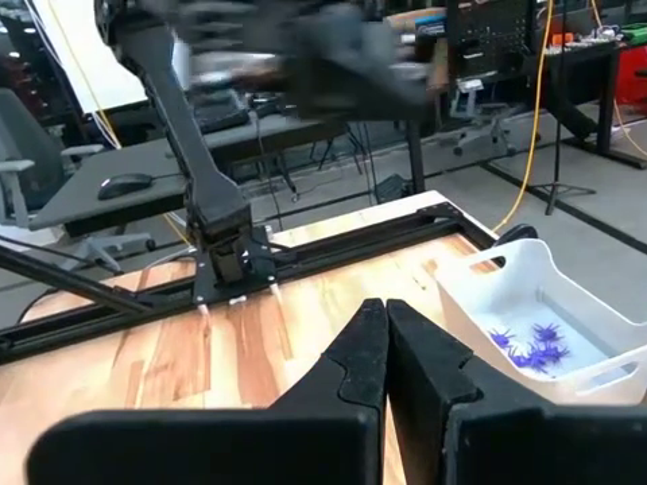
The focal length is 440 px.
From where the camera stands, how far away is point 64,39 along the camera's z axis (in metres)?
2.612

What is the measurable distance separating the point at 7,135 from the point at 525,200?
2.953 m

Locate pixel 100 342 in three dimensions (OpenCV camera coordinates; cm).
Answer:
(-31.9, 14.4, 63.9)

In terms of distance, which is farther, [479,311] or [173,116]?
[173,116]

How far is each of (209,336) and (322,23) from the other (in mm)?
458

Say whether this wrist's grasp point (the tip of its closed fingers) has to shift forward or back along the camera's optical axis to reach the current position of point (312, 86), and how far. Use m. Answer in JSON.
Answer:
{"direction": "forward", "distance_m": 0.143}

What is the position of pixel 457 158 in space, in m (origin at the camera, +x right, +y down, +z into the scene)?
(1.071, -0.670, 3.410)

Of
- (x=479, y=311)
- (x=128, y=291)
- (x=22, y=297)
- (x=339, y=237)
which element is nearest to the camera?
(x=479, y=311)

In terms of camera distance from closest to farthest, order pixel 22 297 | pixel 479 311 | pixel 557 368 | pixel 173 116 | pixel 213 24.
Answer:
pixel 213 24 < pixel 557 368 < pixel 479 311 < pixel 173 116 < pixel 22 297

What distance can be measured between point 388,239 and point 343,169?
2928 mm

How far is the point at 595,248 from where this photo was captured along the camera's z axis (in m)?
1.986

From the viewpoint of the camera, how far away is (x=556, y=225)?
7.359ft

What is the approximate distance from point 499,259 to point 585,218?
6.938 feet

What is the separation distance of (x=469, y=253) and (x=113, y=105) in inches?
112.09

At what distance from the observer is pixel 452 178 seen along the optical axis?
3.113 metres

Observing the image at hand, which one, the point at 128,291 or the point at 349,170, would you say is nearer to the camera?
the point at 128,291

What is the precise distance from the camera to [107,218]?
1.004m

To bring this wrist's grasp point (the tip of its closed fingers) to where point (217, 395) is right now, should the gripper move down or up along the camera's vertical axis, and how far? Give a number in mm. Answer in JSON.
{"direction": "down", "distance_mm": 154}

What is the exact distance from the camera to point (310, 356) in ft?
1.714

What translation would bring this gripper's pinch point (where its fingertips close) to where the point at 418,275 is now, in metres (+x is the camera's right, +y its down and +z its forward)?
(0.121, 0.029, 0.513)

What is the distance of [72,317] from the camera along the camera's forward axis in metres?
0.678

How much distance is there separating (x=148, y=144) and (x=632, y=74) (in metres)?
3.755

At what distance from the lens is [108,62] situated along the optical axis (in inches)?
107.08

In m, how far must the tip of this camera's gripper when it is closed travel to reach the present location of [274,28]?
0.204

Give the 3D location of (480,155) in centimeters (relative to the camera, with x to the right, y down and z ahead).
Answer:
(123.2, -68.0, 333.9)

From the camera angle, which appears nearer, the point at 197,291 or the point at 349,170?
the point at 197,291

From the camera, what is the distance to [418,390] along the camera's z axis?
7.2cm
